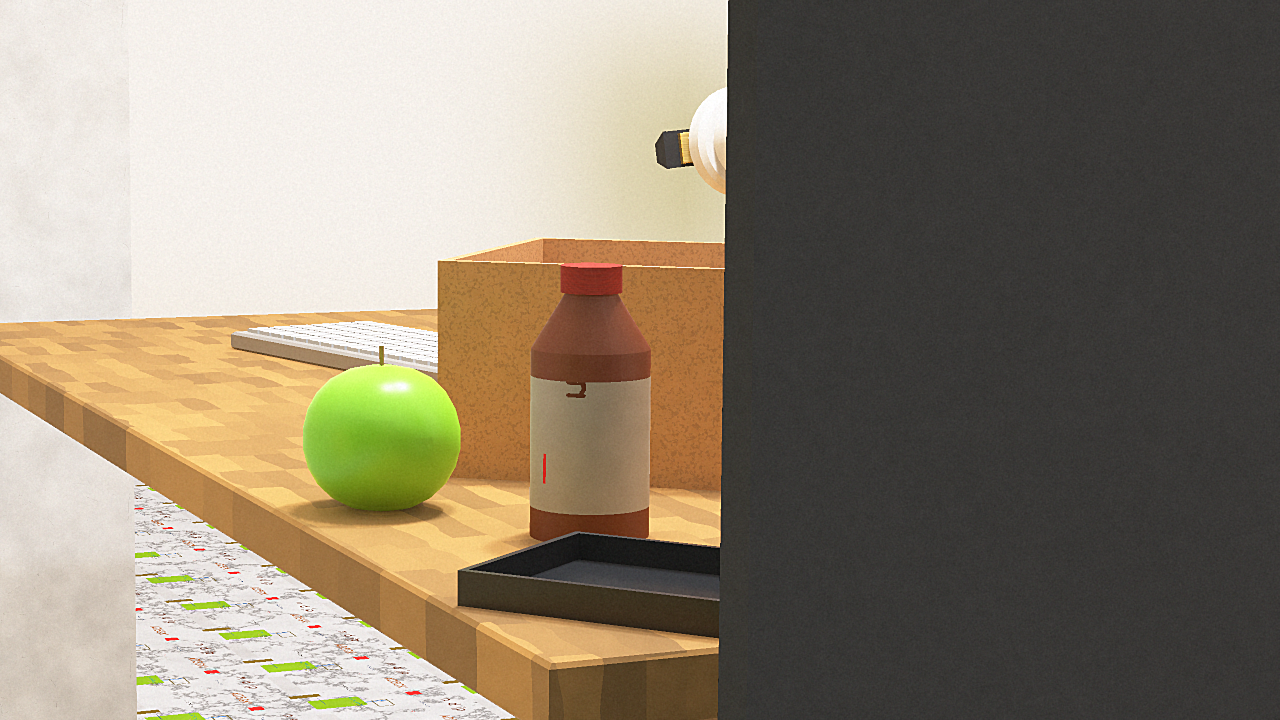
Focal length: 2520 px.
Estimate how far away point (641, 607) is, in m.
1.026
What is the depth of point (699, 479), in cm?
136.4
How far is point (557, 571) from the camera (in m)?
1.126
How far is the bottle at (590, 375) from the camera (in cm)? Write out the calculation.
True size ≈ 12.8 cm
Edge pixels: (590, 263), (590, 532)
Size in the image = 532 − 263 = 269 px
Depth = focal length × true size / size in the image = 2520 × 12.8 / 269 = 119.9 cm
